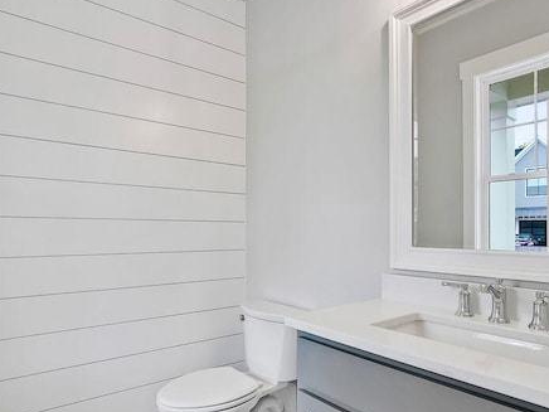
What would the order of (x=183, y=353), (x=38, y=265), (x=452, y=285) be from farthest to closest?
1. (x=183, y=353)
2. (x=38, y=265)
3. (x=452, y=285)

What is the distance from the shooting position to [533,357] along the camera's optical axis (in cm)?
100

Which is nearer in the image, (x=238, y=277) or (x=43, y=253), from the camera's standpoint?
(x=43, y=253)

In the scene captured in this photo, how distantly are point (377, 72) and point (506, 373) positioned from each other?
47.6 inches

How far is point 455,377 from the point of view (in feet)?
2.56

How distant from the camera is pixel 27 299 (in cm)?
154

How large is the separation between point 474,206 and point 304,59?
1.06 meters

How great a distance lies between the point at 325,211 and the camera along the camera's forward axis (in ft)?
5.76

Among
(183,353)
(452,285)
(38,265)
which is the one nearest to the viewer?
(452,285)

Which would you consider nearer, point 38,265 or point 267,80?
point 38,265

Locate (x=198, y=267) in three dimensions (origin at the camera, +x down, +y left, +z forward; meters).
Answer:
(0.34, 0.42, 2.05)

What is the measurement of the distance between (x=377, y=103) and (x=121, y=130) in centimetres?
117

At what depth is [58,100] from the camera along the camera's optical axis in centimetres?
166

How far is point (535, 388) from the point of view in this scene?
0.67 metres

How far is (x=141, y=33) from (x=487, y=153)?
1.64m

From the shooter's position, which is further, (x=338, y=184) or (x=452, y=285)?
(x=338, y=184)

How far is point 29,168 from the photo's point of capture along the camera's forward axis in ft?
5.17

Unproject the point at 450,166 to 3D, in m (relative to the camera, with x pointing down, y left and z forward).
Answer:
(-0.13, -0.61, 1.39)

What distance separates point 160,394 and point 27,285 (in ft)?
2.38

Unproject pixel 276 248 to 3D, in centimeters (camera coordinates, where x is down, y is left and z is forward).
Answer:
(23, -1, 201)

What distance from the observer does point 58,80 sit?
1671 mm

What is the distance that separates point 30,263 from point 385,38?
172 centimetres

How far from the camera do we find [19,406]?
1.49 m
